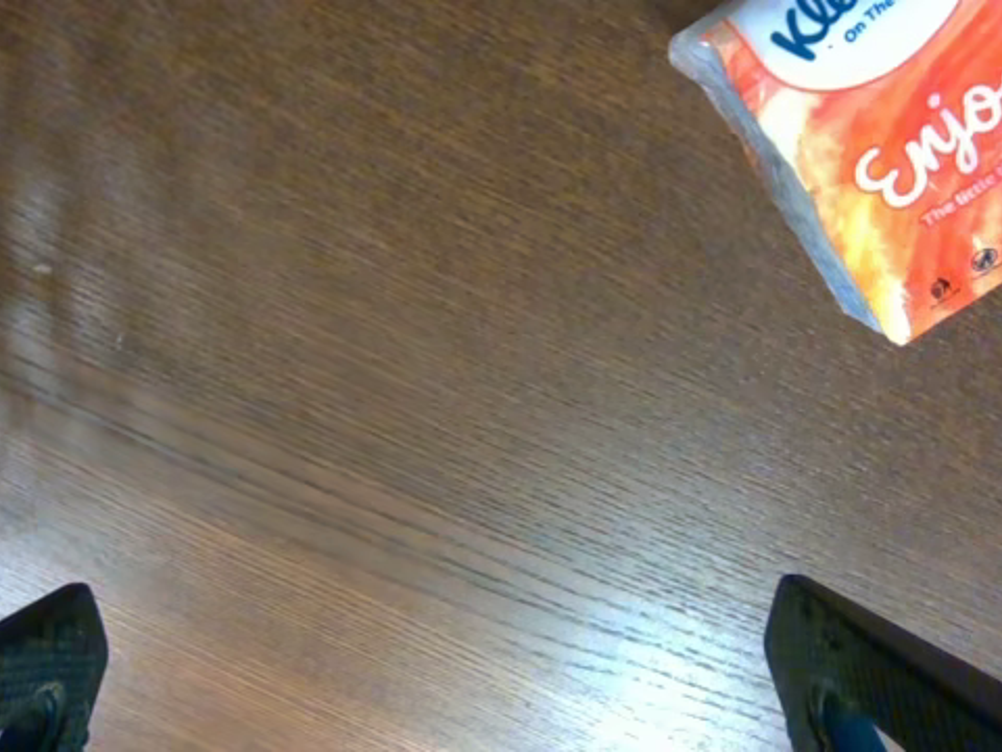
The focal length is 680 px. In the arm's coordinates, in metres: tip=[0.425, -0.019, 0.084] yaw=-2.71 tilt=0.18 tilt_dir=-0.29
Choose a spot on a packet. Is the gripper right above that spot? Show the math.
Packet: pixel (913, 107)
Where the gripper would land: (484, 392)
Error right in the picture ≈ 0.074 m
Error up in the picture ≈ 0.069 m
Picture right, in the arm's axes = (cos(yaw), sin(yaw)) = (cos(-2.71), sin(-2.71)) = (-0.908, -0.418)
Picture up, in the arm's axes = (-sin(yaw), cos(yaw)) = (0.418, -0.908)
Move = error right · picture right + error up · picture up = 0.074 · (-0.908, -0.418) + 0.069 · (0.418, -0.908) = (-0.038, -0.094) m
Target = tip + move = (0.425, -0.019) + (-0.038, -0.094) = (0.387, -0.113) m
Length of the move = √((-0.038)² + (-0.094)²) = 0.101 m
Lined up (within 0.02 m)? 0.101 ≥ 0.02, so no
